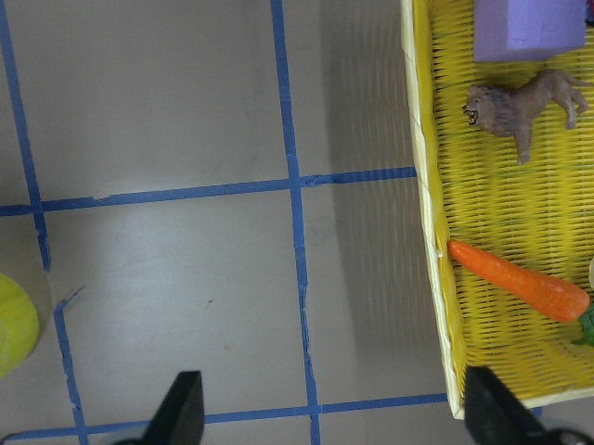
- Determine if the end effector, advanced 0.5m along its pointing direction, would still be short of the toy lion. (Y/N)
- N
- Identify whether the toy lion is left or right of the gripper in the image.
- Right
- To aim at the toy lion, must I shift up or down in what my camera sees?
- Up
